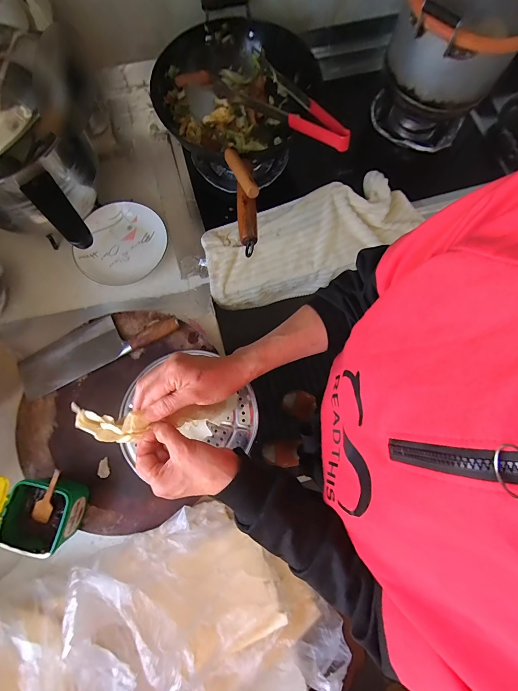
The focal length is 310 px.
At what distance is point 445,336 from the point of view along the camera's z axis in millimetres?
224

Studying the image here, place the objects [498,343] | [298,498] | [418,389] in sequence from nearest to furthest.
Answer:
1. [498,343]
2. [418,389]
3. [298,498]

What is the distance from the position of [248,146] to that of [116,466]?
673 millimetres

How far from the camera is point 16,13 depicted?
1.805 feet

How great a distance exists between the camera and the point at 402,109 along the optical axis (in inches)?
28.68

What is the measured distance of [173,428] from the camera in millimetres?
343

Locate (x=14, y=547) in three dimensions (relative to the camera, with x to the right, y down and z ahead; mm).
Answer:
(-364, 301, 463)

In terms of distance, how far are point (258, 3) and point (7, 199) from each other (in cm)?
71.5

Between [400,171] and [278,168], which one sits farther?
[400,171]

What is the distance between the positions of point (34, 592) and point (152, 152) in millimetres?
919

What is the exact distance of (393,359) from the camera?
0.260 metres

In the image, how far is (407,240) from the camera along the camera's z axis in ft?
1.041

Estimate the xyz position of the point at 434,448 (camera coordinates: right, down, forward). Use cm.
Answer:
(11.4, 6.7, 20.2)

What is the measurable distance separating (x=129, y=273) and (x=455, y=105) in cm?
78.4

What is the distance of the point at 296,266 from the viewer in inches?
27.10

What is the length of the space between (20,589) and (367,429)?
592 mm

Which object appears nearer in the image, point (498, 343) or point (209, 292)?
point (498, 343)

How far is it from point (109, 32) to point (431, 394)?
3.328 feet

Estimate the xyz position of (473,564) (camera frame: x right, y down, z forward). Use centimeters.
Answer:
(12.7, 13.0, 18.5)

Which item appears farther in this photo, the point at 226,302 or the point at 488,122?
the point at 488,122

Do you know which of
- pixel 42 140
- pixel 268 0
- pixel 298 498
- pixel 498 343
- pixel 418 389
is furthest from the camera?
pixel 268 0

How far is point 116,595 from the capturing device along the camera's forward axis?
1.140 ft

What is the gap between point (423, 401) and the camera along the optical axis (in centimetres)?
21.8
